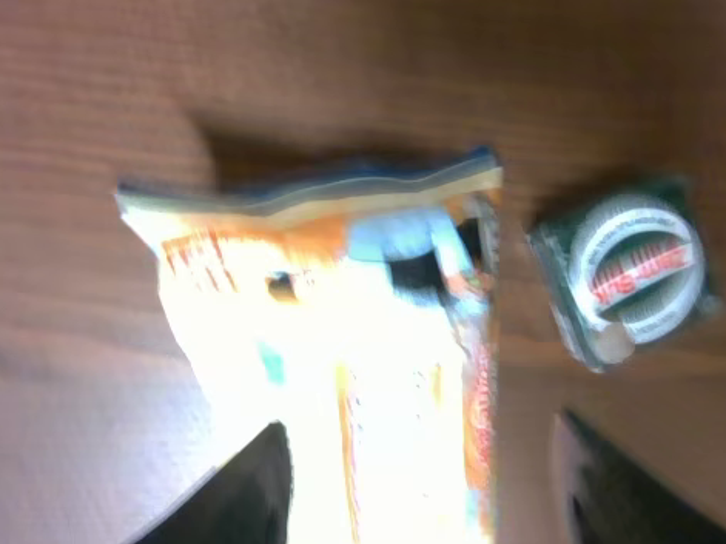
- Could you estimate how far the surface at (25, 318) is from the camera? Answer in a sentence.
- I'd say 20.2 cm.
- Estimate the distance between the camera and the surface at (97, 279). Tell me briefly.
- Somewhere near 20.2 cm.
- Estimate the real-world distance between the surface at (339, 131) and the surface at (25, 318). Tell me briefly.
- roughly 14.0 cm
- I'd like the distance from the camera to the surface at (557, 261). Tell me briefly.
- 18.9 cm from the camera.
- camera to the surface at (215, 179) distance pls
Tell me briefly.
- Looks like 19.8 cm.
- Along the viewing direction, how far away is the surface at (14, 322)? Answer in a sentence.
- I'd estimate 20.2 cm.
